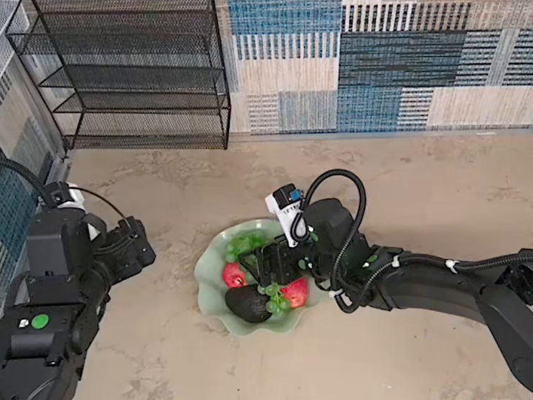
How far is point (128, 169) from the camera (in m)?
1.181
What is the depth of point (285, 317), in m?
0.918
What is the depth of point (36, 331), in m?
0.509
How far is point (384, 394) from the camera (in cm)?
87.0
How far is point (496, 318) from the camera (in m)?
0.529
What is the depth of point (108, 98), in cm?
118.5
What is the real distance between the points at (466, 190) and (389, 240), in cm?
21.7
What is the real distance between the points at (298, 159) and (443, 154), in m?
0.322
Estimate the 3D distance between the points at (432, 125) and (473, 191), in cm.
20.7
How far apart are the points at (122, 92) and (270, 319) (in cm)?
59.9
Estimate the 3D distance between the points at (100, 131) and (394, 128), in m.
0.679
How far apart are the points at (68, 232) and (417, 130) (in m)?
0.902
